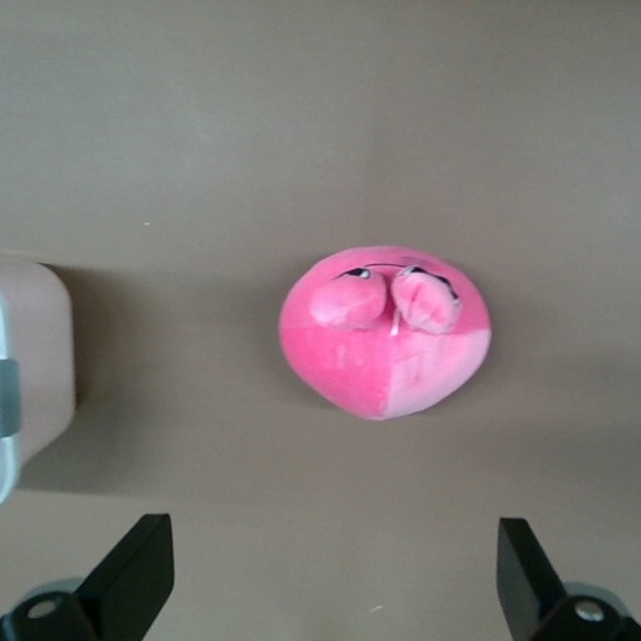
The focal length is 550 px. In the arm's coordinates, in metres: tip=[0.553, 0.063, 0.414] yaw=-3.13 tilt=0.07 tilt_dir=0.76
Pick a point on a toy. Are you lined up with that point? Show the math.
Toy: pixel (384, 327)
Where the gripper would land: (379, 348)
Offset right in the picture ≈ 0.004 m
Offset up in the picture ≈ 0.017 m
Picture right, in the arm's axes = (cos(yaw), sin(yaw)) = (cos(-3.13), sin(-3.13)) = (-1.000, -0.012)
Picture up, in the arm's axes = (-sin(yaw), cos(yaw)) = (0.012, -1.000)
Move = offset right · picture right + offset up · picture up = 0.004 · (-1.000, -0.012) + 0.017 · (0.012, -1.000) = (-0.004, -0.017) m
Goal = tip + move = (0.553, 0.063) + (-0.004, -0.017) = (0.549, 0.046) m
Length of the move = √((-0.004)² + (-0.017)²) = 0.017 m
Lined up (within 0.02 m)? 0.017 < 0.02, so yes
